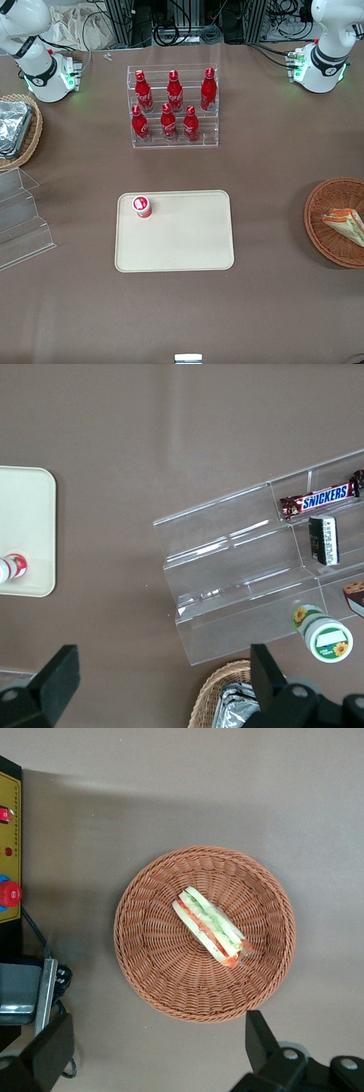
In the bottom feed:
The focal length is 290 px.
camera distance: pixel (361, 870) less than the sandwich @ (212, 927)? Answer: No.
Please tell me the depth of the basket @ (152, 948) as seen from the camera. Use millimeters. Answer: 526
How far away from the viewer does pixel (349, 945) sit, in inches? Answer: 19.9
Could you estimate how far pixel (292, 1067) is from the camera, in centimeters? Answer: 9.5
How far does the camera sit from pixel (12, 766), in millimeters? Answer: 490
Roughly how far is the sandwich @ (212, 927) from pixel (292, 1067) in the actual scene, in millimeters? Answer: 328
